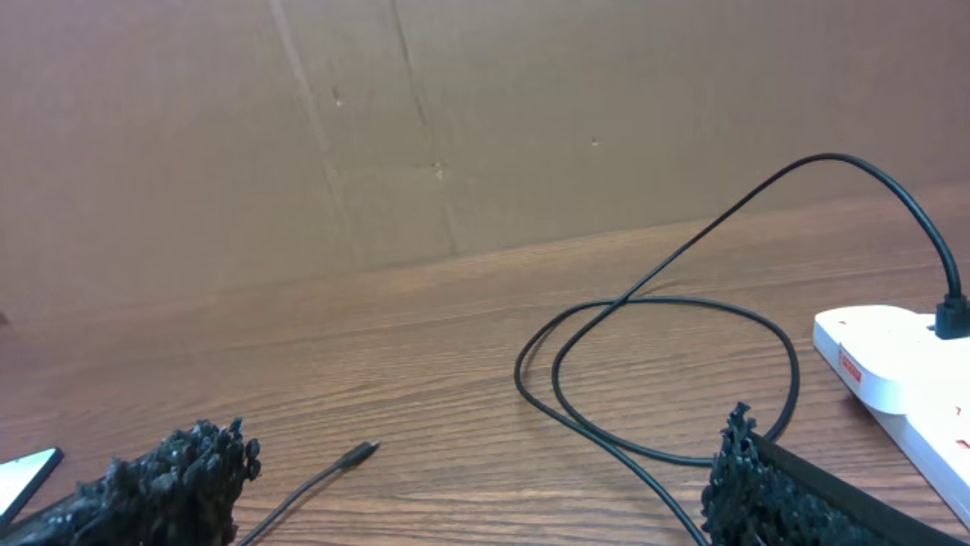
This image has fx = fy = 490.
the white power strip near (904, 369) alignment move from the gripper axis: 22.1 cm to the right, then 8.1 cm down
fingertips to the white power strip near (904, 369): 27.4 cm
